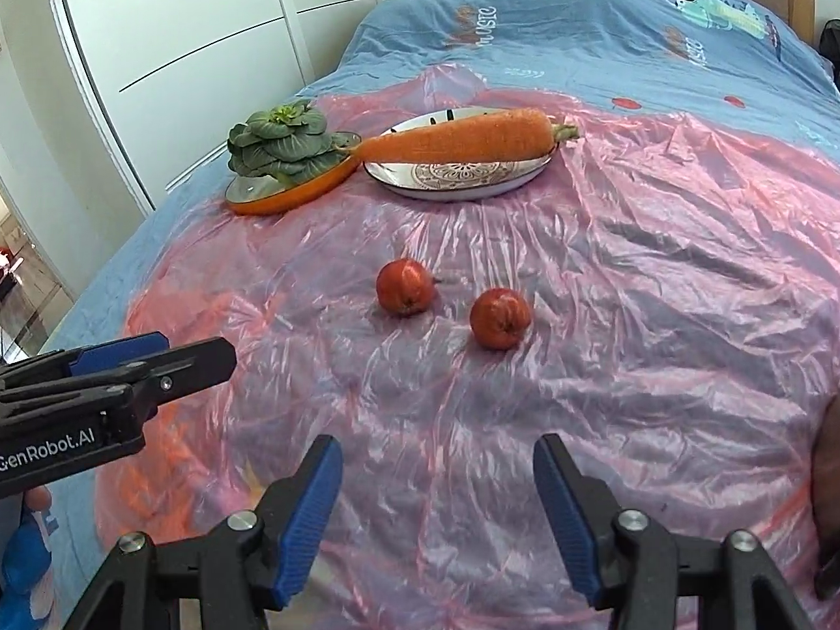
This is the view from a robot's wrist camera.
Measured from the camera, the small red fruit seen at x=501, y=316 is 203 mm away.
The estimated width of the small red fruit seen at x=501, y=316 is 30 mm.
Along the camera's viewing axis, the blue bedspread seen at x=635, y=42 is 641 mm out.
